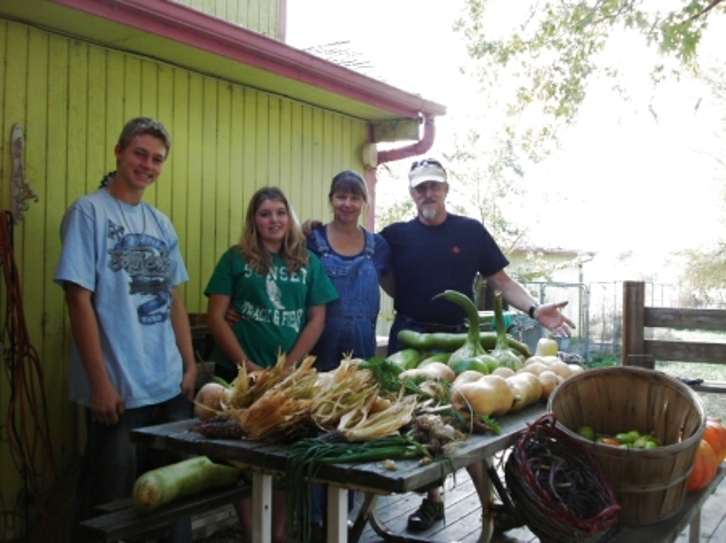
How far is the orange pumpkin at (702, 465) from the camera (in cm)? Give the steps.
Edges: (705, 440), (689, 492)
Physical span: about 25.0 cm
Span in the image = sqrt((705 - 689)^2 + (492 - 440)^2) = 54 px
Focal length: about 720 px
Distance from the camera = focal length * physical span / span in the image = 720 * 25.0 / 54 = 333.3 cm
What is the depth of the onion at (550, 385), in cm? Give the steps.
Edges: (559, 376), (542, 396)
Physical span: about 12.6 cm
Span in the image = sqrt((559 - 542)^2 + (396 - 376)^2) = 26 px
Distance from the camera = focal length * physical span / span in the image = 720 * 12.6 / 26 = 348.9 cm
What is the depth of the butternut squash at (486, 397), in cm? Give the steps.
Edges: (452, 397), (513, 397)
Physical span: about 23.9 cm
Span in the image = 513 - 452 = 61 px
Distance from the camera = focal length * physical span / span in the image = 720 * 23.9 / 61 = 282.1 cm
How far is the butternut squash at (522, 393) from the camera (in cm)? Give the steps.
Edges: (519, 372), (519, 409)
Physical span: about 16.6 cm
Span in the image = 409 - 372 = 37 px
Distance from the camera = focal length * physical span / span in the image = 720 * 16.6 / 37 = 323.0 cm
